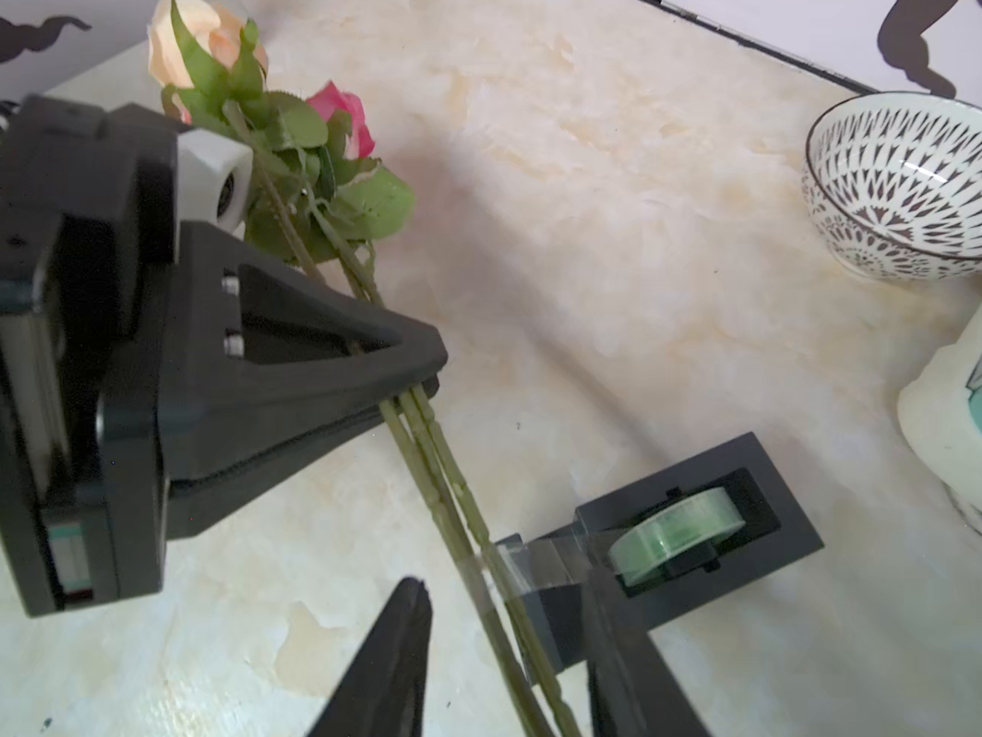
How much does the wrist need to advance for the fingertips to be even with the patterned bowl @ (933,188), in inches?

roughly 9.3 inches

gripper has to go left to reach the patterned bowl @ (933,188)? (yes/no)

no

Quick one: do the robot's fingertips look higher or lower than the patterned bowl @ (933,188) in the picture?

lower

